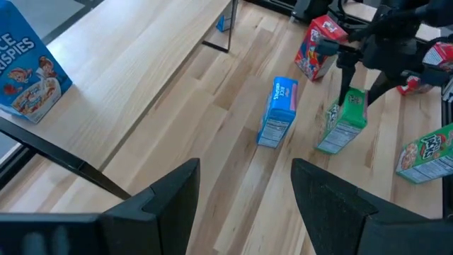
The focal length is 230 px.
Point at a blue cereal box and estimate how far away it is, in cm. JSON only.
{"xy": [279, 116], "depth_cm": 36.3}
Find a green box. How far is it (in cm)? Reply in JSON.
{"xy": [425, 162], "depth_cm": 39.5}
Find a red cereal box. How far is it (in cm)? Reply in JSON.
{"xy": [439, 54], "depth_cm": 46.2}
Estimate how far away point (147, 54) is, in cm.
35.8
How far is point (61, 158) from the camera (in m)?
0.25
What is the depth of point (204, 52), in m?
0.57
